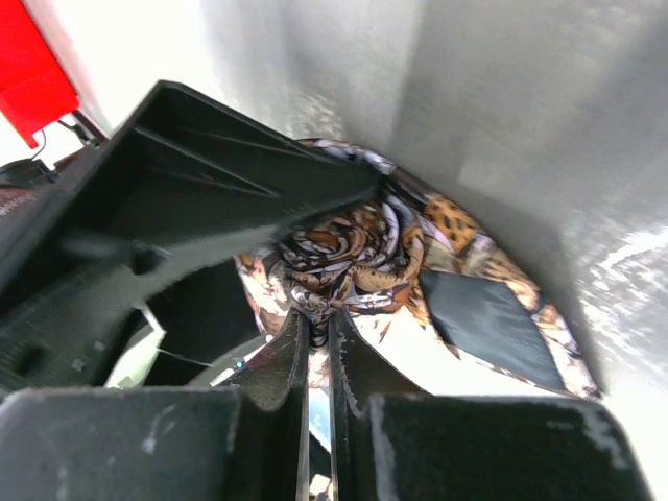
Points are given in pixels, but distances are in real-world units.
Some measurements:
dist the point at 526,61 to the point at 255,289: 0.112 m
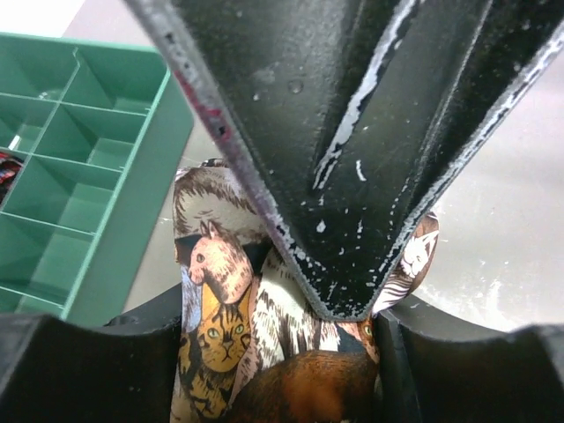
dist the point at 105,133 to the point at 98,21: 0.202 m
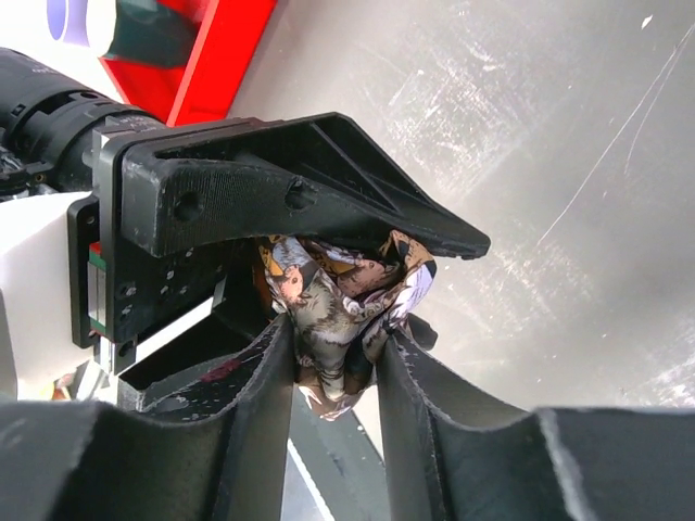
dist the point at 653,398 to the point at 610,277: 0.084 m
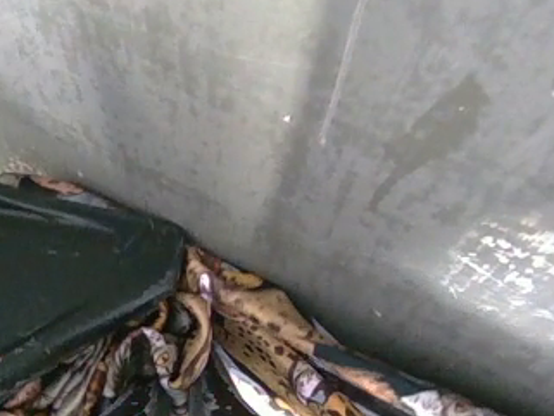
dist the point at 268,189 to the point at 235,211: 0.012 m
